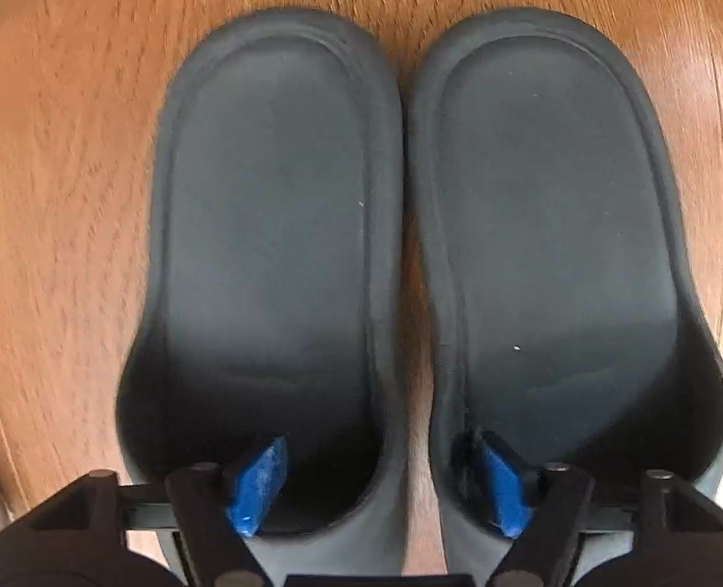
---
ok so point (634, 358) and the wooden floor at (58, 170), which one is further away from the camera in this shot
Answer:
the wooden floor at (58, 170)
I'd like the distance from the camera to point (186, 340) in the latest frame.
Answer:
6.1 inches
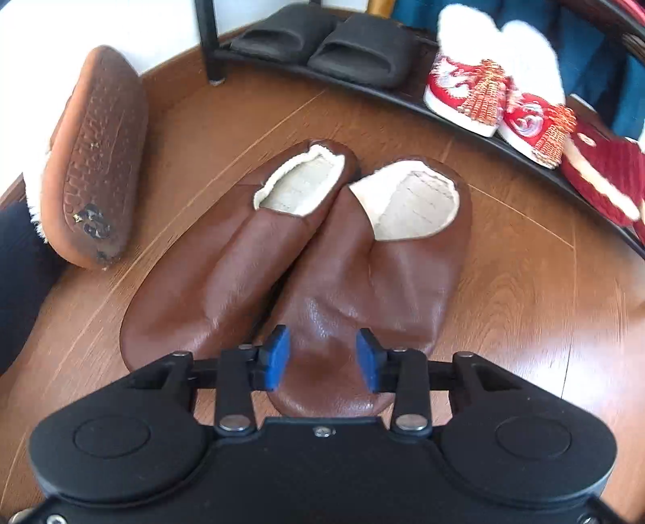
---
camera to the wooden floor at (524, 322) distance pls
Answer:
9.7 inches
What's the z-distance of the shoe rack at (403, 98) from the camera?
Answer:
12.0 inches
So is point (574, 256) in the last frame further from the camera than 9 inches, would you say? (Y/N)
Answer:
Y
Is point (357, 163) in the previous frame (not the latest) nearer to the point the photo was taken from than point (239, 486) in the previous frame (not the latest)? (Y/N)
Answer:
N
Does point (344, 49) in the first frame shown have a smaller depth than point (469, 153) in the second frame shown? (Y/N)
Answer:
Y
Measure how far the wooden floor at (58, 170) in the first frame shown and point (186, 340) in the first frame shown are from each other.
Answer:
5.3 inches
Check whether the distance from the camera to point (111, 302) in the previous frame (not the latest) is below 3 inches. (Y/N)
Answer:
N
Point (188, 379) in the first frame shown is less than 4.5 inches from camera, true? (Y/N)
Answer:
N
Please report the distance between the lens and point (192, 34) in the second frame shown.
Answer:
12.5 inches
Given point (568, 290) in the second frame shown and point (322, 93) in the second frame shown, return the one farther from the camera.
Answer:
point (322, 93) in the second frame shown
